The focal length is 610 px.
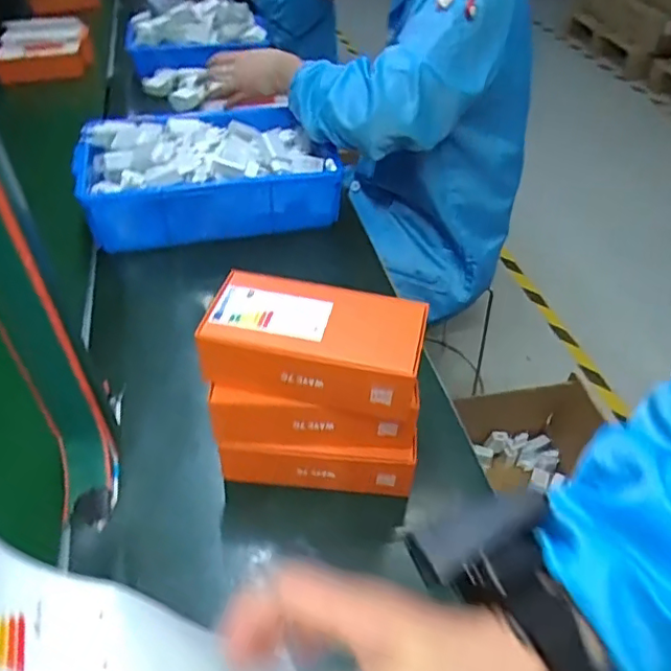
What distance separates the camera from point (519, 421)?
128.7cm

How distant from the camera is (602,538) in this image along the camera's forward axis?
281 millimetres

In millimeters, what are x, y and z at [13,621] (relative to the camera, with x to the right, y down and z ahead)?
(-121, 108, 228)

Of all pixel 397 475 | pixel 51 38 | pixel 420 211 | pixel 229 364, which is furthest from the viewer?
pixel 51 38

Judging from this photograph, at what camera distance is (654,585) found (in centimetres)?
26.3

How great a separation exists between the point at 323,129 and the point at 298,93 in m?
0.069

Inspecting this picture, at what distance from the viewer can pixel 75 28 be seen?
1563mm

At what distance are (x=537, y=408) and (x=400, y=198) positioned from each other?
51.2cm

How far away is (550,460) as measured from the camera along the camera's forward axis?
4.301 ft

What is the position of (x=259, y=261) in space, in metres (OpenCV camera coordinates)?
(-0.117, -0.114, 0.938)

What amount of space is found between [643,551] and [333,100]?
73.7cm

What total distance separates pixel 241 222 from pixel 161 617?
0.665 meters

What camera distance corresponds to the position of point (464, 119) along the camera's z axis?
38.63 inches

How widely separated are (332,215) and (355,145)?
0.108 metres

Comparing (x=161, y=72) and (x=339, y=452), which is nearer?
(x=339, y=452)

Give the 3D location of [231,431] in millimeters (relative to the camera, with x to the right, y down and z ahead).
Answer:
(-93, 86, 544)

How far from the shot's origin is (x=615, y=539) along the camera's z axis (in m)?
0.278

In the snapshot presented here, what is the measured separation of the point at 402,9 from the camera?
1.070 meters

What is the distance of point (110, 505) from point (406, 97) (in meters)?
0.665

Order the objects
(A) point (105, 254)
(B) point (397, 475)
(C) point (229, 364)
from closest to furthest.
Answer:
(C) point (229, 364) → (B) point (397, 475) → (A) point (105, 254)

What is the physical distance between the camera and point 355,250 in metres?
0.956

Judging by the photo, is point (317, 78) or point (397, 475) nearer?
point (397, 475)

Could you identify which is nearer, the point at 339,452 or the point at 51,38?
the point at 339,452
